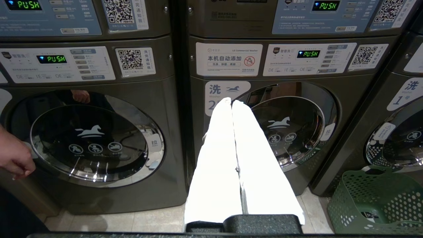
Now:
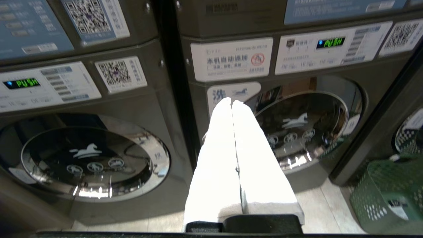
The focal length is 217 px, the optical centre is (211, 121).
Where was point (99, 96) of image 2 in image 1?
[113, 78]
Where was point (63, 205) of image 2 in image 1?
[56, 188]
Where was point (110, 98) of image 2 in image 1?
[122, 81]
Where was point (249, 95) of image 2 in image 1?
[240, 92]
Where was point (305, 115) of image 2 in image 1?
[288, 118]
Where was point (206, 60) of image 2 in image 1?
[207, 57]
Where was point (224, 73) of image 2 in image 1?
[221, 70]
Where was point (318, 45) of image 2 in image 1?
[299, 55]
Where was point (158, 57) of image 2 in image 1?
[168, 50]
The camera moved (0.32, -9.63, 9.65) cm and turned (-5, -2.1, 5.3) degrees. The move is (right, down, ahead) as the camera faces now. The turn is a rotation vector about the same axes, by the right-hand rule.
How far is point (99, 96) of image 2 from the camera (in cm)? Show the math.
Same point in image 1: (113, 78)
Lens distortion: small
Corrected for the turn = (113, 78) rotated by (5, 2.1, -5.3) degrees = (116, 68)
Parallax in y = 68 − 96 = -28 px
Pixels from centre = 68 − 121 = -53 px
Depth = (focal length × move down − pixels from centre × move ahead) / parallax = (217 × (-9.63) − (-53) × 9.65) / (-28) = (-2089.71 − (-511.45)) / (-28) = -1578.26 / (-28) = 56.4 cm
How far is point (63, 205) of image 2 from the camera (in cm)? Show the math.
Same point in image 1: (56, 188)
Lens distortion: small
Corrected for the turn = (56, 188) rotated by (5, 2.1, -5.3) degrees = (77, 179)
Parallax in y = 179 − 205 = -26 px
Pixels from centre = 179 − 121 = 58 px
Depth = (focal length × move down − pixels from centre × move ahead) / parallax = (217 × (-9.63) − 58 × 9.65) / (-26) = (-2089.71 − 559.7) / (-26) = -2649.41 / (-26) = 101.9 cm
